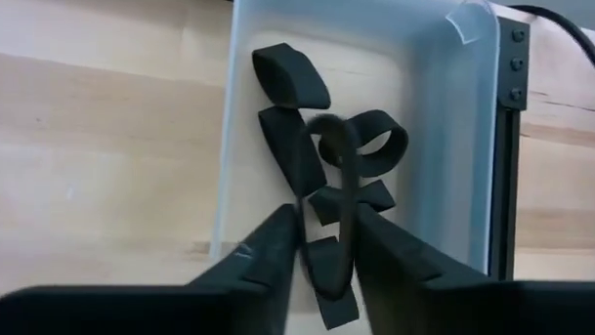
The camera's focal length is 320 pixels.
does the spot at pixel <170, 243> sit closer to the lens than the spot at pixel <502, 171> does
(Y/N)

Y

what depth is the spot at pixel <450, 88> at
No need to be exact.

179 millimetres

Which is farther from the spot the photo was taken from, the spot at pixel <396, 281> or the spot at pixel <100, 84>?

the spot at pixel <100, 84>

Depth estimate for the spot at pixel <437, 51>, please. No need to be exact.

191 millimetres

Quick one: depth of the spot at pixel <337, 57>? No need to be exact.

201 millimetres

